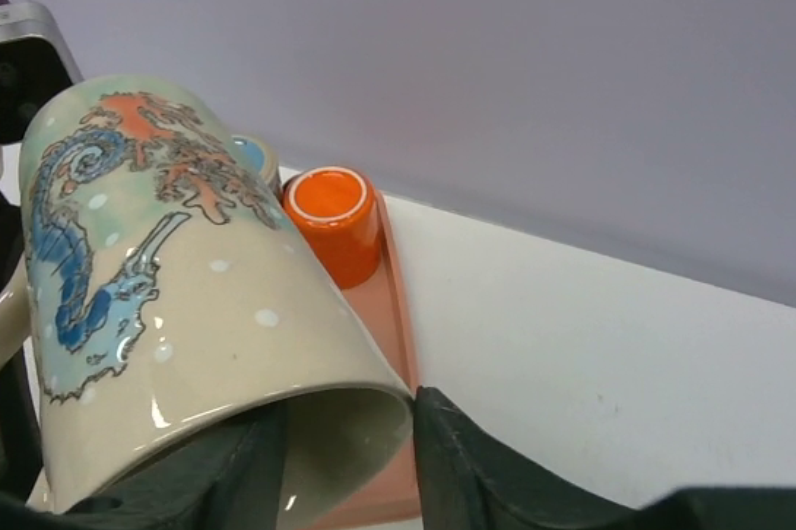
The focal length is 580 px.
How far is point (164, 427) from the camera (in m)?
0.10
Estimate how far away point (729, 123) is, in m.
0.46
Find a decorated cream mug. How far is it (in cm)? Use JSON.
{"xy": [183, 311], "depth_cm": 11.9}
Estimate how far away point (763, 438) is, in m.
0.48
